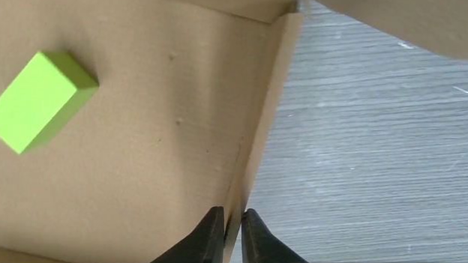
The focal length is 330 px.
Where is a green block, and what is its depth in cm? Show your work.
Location: (52, 88)
Endpoints: (3, 140), (76, 61)
Span in pixels = √((76 − 3)² + (140 − 61)²) = 108 px
True span ≈ 5.5 cm
Depth = focal length × true span / span in pixels = 330 × 5.5 / 108 = 16.8 cm
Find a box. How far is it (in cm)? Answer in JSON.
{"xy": [92, 201], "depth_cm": 20.8}
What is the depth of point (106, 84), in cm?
18.0
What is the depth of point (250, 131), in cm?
18.9
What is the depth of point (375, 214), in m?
0.227
